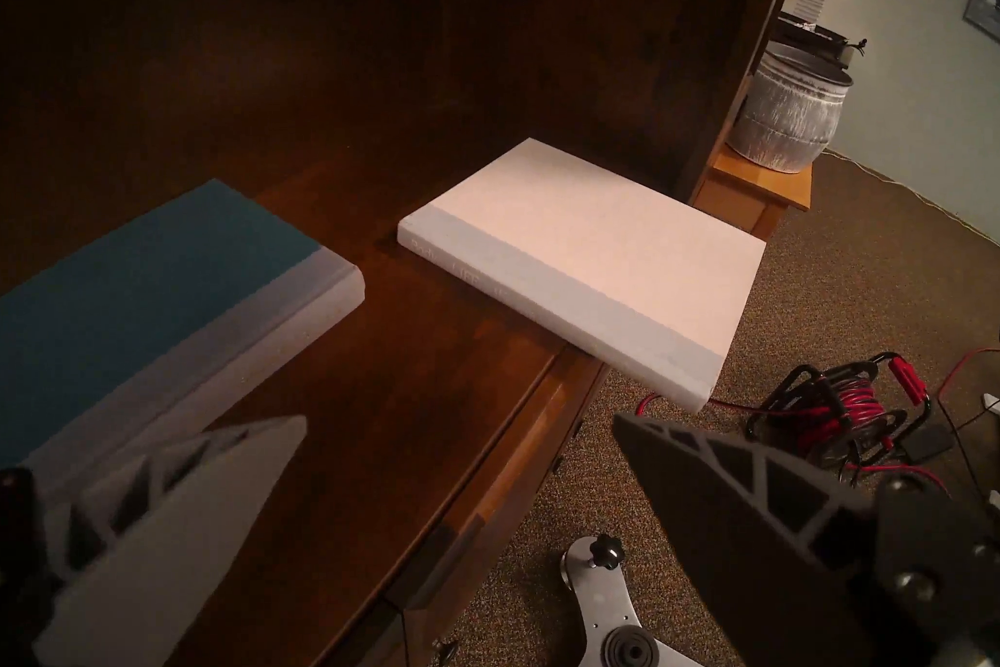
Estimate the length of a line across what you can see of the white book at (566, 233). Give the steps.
Real size ~ 23.5 cm
Endpoints: (469, 177), (735, 331)
Size in the image = sqrt((735 - 469)**2 + (331 - 177)**2) = 307 px
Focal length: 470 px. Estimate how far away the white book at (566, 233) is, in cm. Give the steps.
Depth = focal length * real size / size in the image = 470 * 23.5 / 307 = 36.0 cm
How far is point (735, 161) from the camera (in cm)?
118.5
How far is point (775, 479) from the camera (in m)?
0.073
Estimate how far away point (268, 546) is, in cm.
20.6
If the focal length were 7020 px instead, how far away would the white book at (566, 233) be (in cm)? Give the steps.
Depth = focal length * real size / size in the image = 7020 * 23.5 / 307 = 537.4 cm
